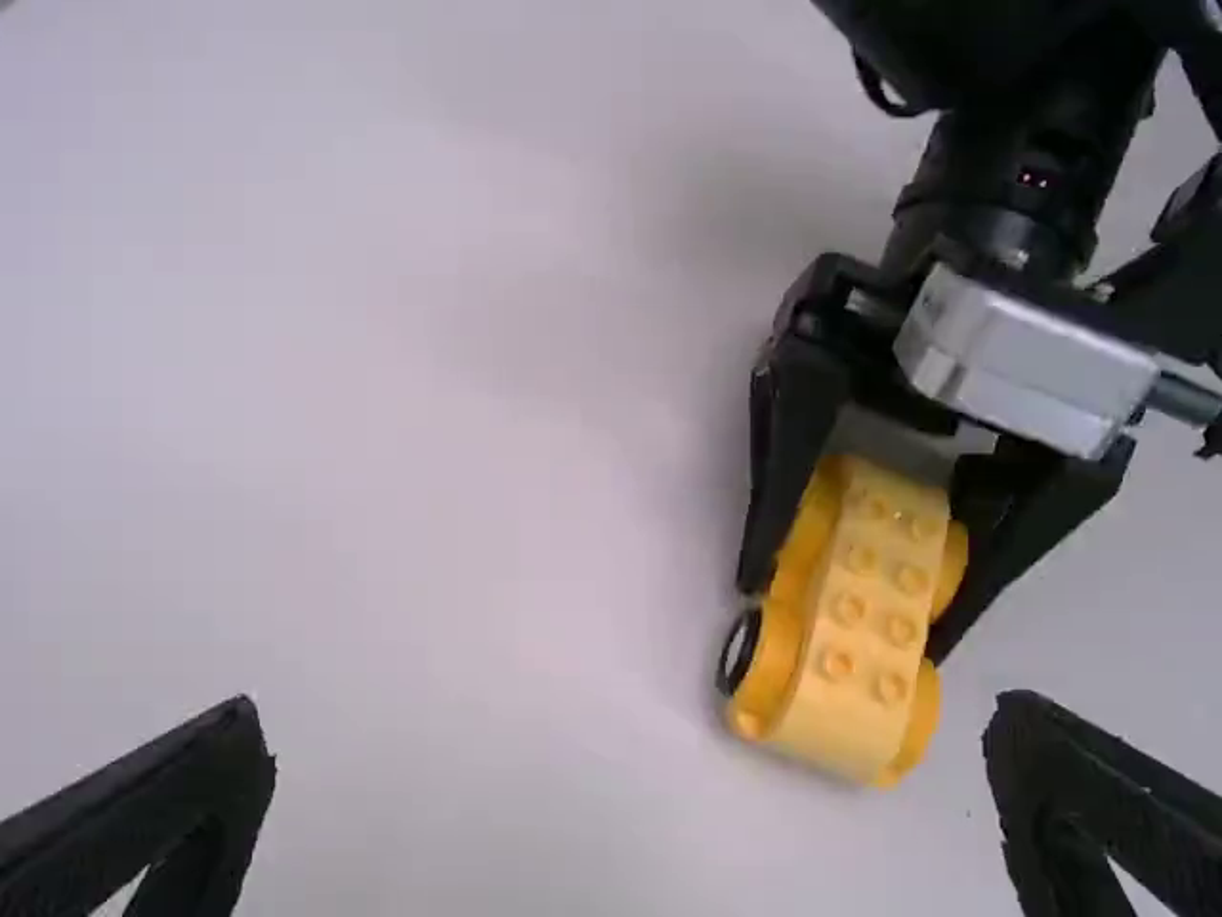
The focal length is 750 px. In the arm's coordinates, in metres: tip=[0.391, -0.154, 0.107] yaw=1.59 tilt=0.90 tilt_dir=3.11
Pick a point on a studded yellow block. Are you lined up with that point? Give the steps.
Studded yellow block: at (833, 688)
Spot straight below the gripper: (600, 782)
Offset right in the picture: about 0.062 m
Offset up in the picture: about 0.022 m
Picture right, in the arm's axes = (cos(yaw), sin(yaw)) = (cos(1.59), sin(1.59)) = (-0.019, 1.000)
Picture up, in the arm's axes = (-sin(yaw), cos(yaw)) = (-1.000, -0.019)
Move = offset right * picture right + offset up * picture up = 0.062 * (-0.019, 1.000) + 0.022 * (-1.000, -0.019) = (-0.023, 0.062) m
Goal = tip + move = (0.391, -0.154) + (-0.023, 0.062) = (0.368, -0.092) m
Length of the move = sqrt((-0.023)^2 + 0.062^2) = 0.066 m
Lined up (within 0.02 m)? 0.066 >= 0.02, so no
